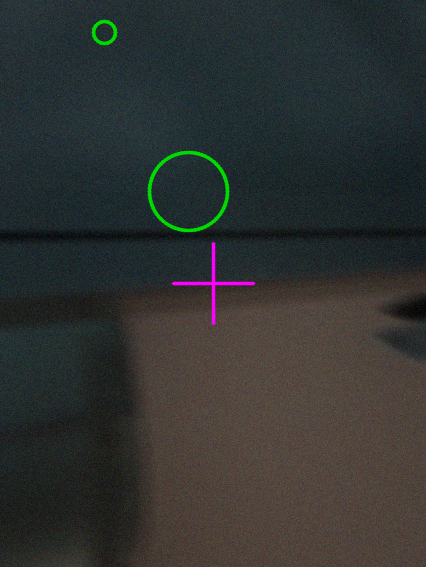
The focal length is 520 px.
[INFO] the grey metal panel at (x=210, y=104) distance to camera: 0.28 metres
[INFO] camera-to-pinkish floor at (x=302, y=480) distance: 1.50 metres
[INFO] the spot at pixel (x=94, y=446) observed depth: 2.29 metres
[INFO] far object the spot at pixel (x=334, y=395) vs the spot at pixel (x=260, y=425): the spot at pixel (x=260, y=425)
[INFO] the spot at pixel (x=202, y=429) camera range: 1.92 metres
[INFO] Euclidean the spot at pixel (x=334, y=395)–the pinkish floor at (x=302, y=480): 0.30 metres
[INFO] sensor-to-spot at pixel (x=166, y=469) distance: 2.15 metres
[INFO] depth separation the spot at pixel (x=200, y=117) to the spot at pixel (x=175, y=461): 1.81 metres
